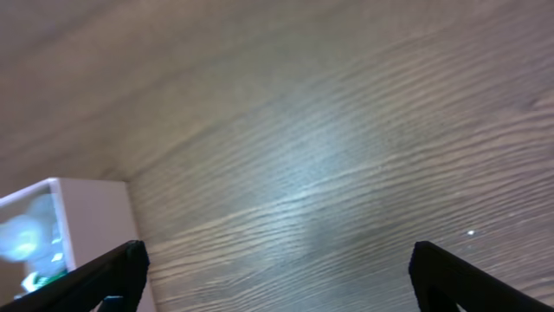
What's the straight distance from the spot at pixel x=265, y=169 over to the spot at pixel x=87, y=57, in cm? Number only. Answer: 34.5
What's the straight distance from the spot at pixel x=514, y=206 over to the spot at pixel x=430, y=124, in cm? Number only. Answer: 11.8
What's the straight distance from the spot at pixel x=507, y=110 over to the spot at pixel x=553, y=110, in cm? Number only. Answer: 4.2
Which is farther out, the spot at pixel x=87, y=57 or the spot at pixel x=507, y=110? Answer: spot at pixel x=87, y=57
